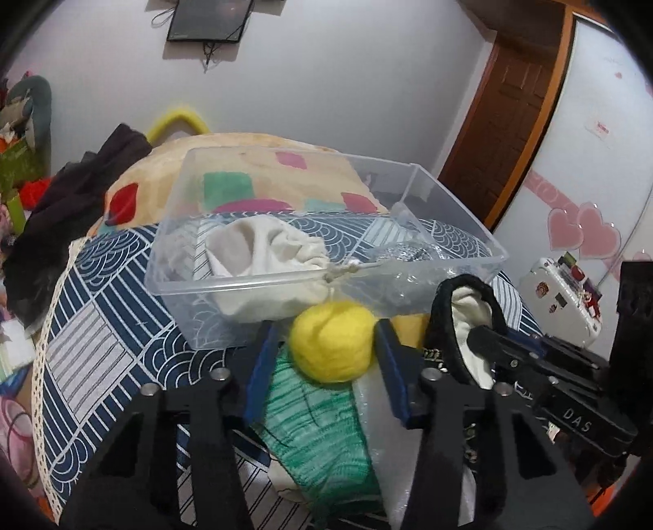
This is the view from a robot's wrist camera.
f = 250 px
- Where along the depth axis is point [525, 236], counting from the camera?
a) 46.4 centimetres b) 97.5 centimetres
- b)
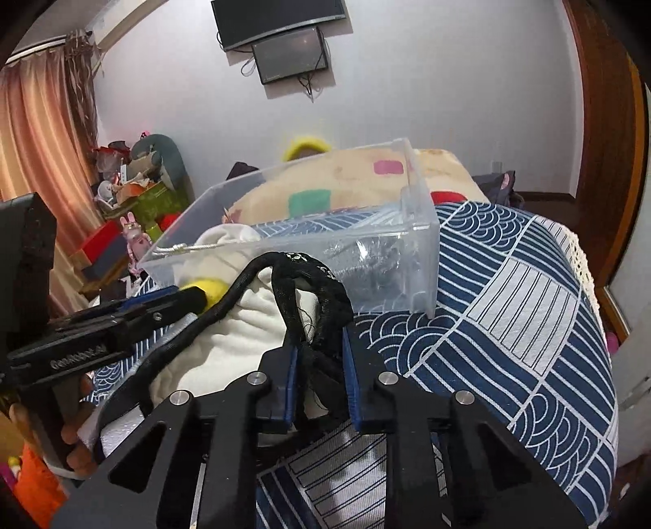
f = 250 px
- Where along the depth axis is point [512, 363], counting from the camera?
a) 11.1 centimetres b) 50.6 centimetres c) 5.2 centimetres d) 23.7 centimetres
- a)
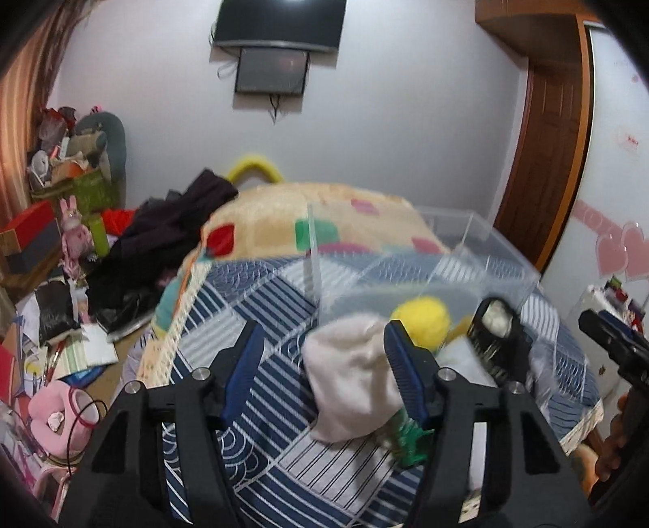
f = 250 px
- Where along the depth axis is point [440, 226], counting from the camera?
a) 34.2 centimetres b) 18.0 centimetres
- a)
